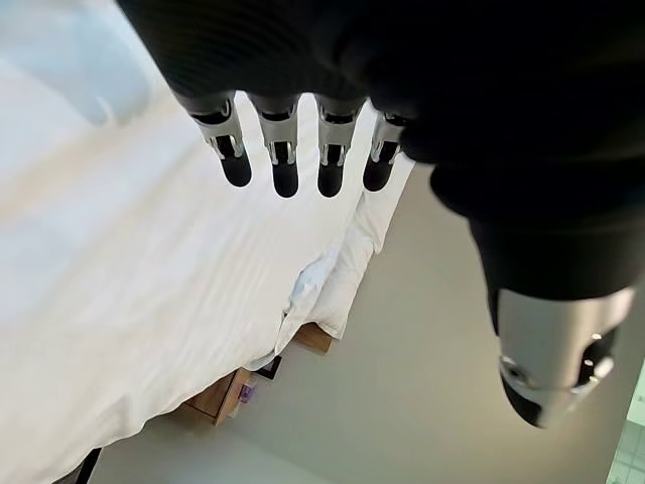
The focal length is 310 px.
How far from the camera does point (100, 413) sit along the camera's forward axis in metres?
0.298

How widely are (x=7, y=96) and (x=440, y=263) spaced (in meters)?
1.546

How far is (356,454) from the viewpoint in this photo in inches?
57.89

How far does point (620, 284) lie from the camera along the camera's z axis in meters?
0.075

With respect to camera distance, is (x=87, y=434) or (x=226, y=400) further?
(x=226, y=400)

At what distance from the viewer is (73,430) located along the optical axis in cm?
27.1

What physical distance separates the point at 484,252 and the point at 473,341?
5.181 ft

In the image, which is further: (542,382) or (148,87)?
(148,87)

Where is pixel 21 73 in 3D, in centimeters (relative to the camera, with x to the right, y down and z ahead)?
(-14.7, -8.9, 14.8)

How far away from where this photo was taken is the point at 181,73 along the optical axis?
86 millimetres

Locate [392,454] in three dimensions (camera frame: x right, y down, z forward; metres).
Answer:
(0.291, 0.895, 1.459)

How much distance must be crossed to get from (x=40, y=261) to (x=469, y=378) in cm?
161.6

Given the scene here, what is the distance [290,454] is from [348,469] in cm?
27.5

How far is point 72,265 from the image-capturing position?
209 millimetres

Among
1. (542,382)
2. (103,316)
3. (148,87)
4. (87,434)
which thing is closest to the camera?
(542,382)

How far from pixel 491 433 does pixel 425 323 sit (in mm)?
561

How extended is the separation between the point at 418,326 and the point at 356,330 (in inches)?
11.74

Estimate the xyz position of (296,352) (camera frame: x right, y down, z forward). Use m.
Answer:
(-0.159, 0.450, 1.537)

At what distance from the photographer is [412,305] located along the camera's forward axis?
4.984 ft

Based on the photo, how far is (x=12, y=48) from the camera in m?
0.142

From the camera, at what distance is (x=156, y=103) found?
0.745ft

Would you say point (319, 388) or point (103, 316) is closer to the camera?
point (103, 316)

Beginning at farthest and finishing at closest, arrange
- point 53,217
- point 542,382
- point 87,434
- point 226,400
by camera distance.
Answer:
point 226,400 > point 87,434 > point 53,217 > point 542,382
